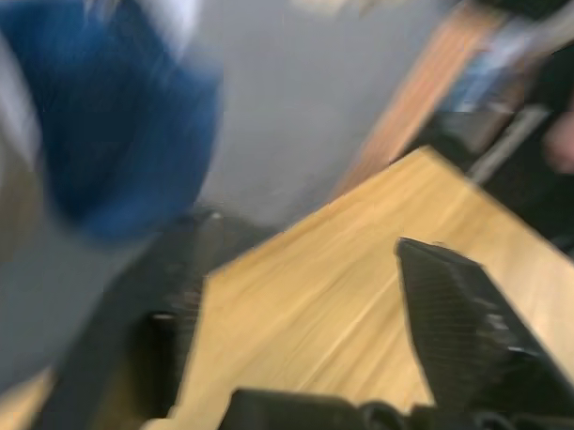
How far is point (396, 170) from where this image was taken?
51.0 cm

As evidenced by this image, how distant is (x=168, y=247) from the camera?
0.07m

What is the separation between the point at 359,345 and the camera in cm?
28.7

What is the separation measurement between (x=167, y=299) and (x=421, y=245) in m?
0.06

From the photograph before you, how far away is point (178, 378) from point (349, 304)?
0.860 feet

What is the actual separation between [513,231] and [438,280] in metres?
0.48

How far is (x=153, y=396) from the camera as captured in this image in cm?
6.5

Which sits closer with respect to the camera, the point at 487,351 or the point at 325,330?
the point at 487,351

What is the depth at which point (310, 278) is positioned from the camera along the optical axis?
1.053 feet

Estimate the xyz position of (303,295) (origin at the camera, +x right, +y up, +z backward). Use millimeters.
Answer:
(14, -67, -306)

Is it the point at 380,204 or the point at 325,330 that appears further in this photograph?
the point at 380,204

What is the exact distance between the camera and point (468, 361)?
0.07 meters

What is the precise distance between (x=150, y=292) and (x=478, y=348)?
0.193ft

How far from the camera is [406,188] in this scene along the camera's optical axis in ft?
1.57

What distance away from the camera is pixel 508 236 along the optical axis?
1.530ft

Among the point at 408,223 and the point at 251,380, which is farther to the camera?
the point at 408,223

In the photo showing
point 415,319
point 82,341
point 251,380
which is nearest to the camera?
point 82,341

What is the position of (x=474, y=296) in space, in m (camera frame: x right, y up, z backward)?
(0.036, -0.016, -0.071)

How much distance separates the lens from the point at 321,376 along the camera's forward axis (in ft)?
0.85

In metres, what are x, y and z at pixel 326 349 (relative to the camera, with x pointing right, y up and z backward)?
(0.029, -0.102, -0.276)

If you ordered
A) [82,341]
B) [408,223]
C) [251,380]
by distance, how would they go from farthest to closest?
[408,223], [251,380], [82,341]

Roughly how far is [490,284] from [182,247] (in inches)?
2.51

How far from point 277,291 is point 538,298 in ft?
0.95
